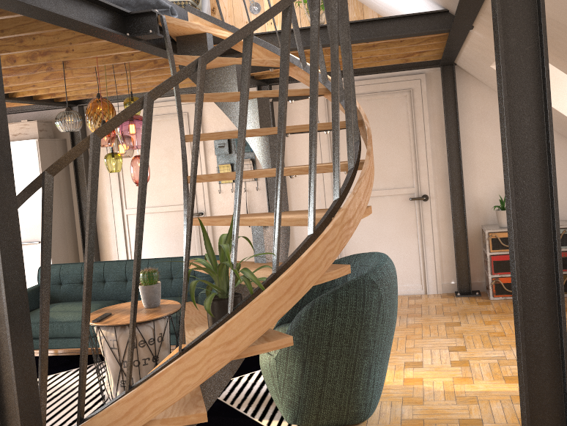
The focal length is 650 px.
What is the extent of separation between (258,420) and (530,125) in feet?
9.13

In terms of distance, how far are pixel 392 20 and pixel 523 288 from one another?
2.81 m

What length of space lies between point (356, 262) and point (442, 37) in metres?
1.95

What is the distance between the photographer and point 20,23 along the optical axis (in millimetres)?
3321

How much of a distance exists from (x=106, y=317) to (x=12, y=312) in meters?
2.22

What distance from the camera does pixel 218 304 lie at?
9.13 feet

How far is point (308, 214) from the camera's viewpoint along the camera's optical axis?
3.21m

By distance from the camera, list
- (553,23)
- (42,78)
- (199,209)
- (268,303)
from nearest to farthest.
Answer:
1. (268,303)
2. (553,23)
3. (42,78)
4. (199,209)

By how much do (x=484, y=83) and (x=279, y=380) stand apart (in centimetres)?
400

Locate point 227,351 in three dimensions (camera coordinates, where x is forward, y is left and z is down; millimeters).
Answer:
(2614, 222, 549)

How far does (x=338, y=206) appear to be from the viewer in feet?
9.91

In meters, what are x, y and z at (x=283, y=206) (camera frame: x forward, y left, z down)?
(3.45, 0.00, -0.04)

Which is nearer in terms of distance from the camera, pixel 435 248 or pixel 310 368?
pixel 310 368

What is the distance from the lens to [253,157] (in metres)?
7.10

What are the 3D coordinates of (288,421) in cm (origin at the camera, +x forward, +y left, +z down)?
(393, -3, 124)

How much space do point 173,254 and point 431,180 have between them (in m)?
2.99

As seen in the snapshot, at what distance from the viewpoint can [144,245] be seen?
24.5 feet

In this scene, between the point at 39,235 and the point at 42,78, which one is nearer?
the point at 42,78

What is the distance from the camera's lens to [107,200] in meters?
7.51

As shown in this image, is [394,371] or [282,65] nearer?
[282,65]

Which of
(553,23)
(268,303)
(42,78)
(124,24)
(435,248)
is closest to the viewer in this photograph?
(268,303)

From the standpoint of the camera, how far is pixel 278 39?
14.2ft

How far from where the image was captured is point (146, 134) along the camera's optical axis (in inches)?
100.0
